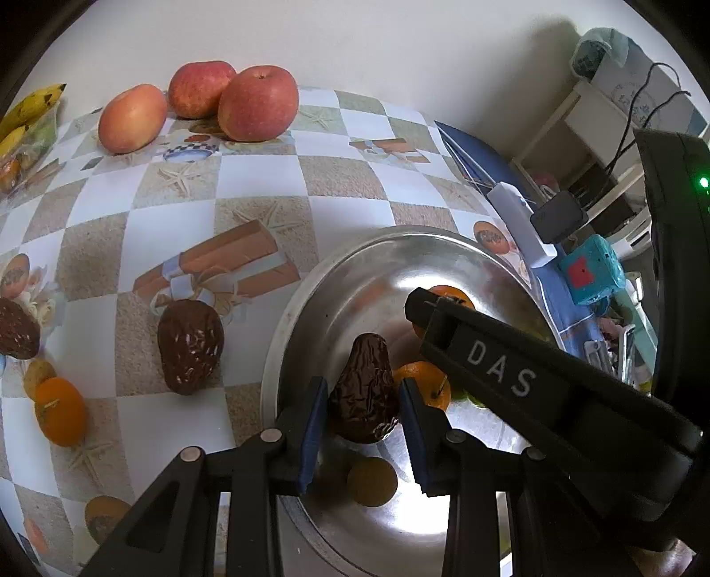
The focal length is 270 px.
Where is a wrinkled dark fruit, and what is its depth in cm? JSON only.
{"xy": [363, 403], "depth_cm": 11.0}
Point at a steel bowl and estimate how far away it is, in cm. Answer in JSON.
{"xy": [356, 291], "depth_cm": 16.0}
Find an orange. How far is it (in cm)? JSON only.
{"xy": [432, 383], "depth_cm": 13.4}
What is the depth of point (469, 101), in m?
0.34
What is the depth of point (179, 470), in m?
0.06
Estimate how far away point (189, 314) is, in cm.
10.6
